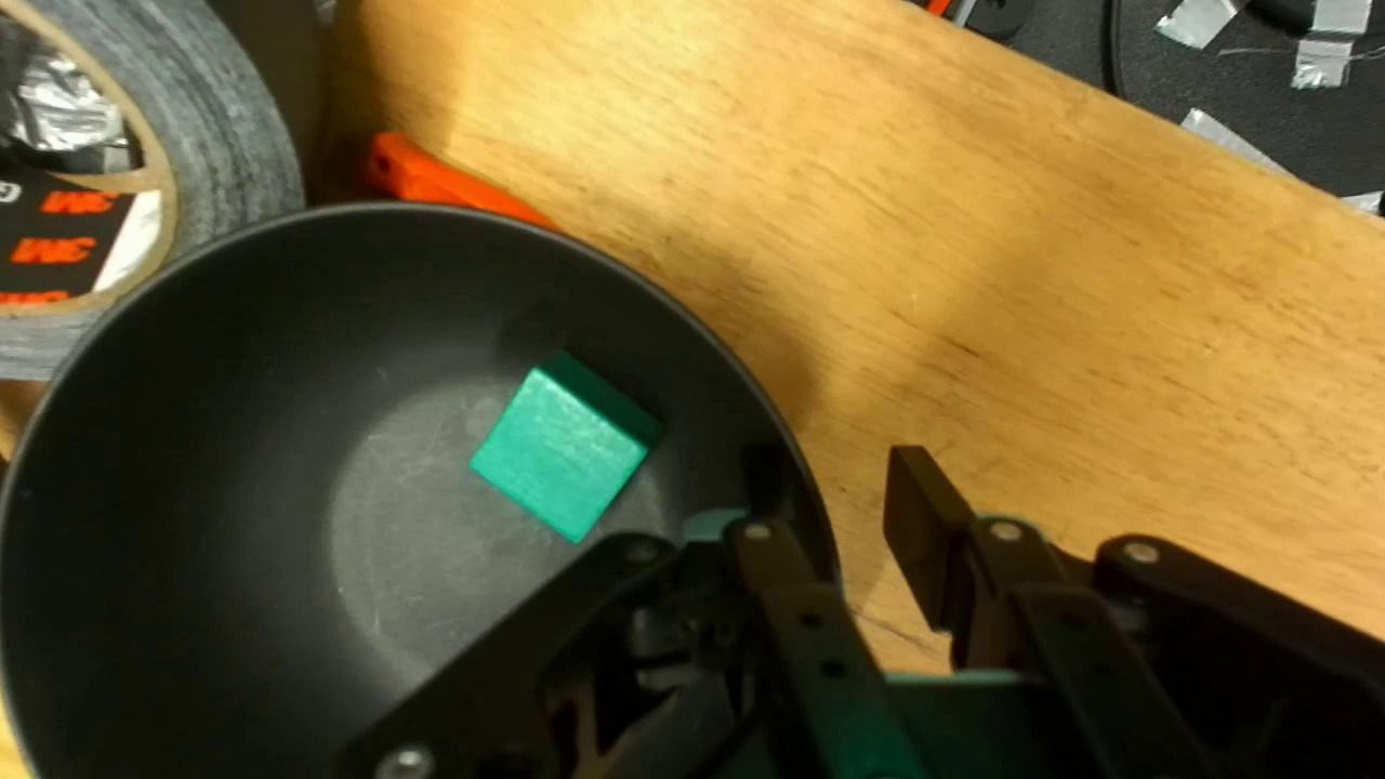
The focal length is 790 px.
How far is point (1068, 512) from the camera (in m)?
0.21
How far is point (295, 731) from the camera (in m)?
0.20
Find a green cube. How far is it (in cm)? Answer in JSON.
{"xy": [559, 456], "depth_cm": 19.7}
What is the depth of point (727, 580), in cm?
11.8
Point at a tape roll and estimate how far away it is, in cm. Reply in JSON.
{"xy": [189, 79], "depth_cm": 14.7}
